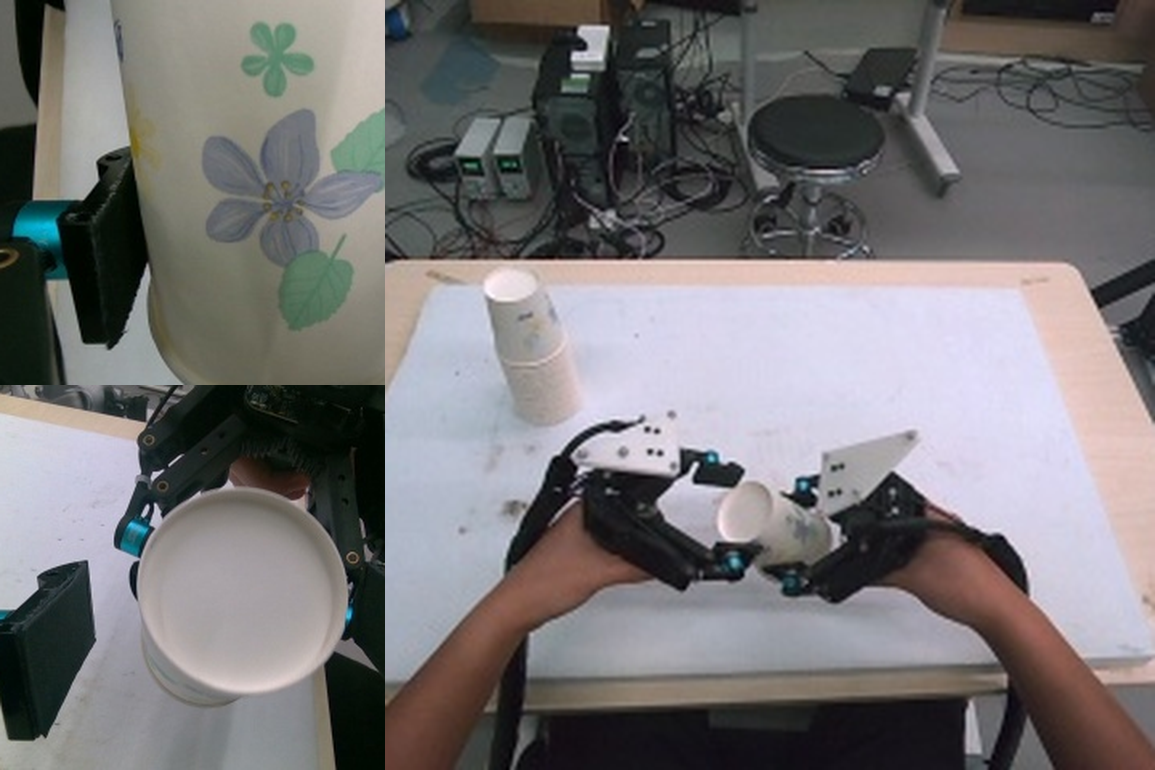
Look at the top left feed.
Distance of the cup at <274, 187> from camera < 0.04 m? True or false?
False.
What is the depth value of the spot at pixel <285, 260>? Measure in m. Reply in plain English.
Along the camera's viewing axis, the spot at pixel <285, 260> is 0.075 m out.
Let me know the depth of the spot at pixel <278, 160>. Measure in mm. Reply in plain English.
The spot at pixel <278, 160> appears at a camera distance of 70 mm.
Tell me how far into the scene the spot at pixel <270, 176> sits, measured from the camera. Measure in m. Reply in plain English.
The spot at pixel <270, 176> sits 0.071 m from the camera.
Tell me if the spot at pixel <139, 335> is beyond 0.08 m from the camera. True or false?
True.
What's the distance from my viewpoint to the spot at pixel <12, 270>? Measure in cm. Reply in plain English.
The spot at pixel <12, 270> sits 7.2 cm from the camera.
